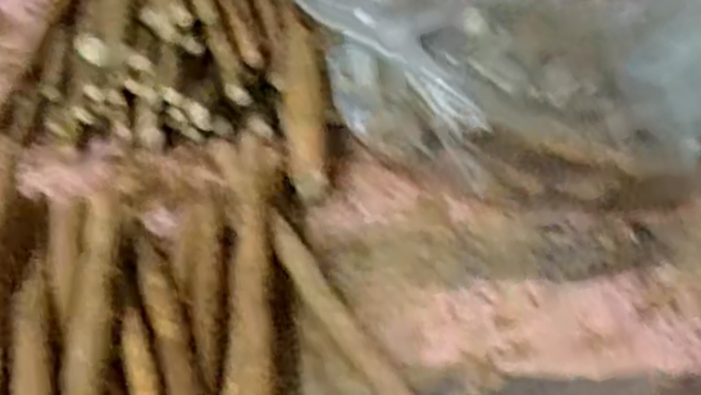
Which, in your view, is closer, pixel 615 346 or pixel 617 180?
pixel 615 346

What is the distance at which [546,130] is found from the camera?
693mm

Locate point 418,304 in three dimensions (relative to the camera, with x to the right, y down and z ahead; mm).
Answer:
(51, 80, 656)

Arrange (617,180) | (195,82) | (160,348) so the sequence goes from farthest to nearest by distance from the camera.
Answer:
(195,82) > (617,180) > (160,348)

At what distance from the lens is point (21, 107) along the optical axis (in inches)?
32.79

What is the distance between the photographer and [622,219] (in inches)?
28.38

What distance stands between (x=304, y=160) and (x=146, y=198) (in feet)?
0.492

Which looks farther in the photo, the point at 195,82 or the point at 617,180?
the point at 195,82

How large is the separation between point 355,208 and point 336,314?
150mm

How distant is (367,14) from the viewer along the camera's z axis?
74.9 centimetres

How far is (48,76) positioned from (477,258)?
0.463 meters

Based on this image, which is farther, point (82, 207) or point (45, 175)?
point (45, 175)

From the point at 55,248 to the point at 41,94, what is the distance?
0.912 feet

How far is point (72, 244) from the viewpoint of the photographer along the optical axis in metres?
0.614

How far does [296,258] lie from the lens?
0.641 m

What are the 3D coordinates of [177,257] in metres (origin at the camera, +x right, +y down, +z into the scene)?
(-0.139, 0.048, 0.688)

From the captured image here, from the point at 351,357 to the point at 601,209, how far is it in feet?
0.865

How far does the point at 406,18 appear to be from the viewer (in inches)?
29.10

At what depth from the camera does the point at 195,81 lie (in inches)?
30.62

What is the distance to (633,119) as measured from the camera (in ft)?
2.357

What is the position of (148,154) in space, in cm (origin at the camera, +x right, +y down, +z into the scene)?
(-19.0, -4.0, 80.4)

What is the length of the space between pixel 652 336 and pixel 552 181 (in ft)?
0.486

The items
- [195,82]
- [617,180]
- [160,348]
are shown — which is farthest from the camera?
[195,82]
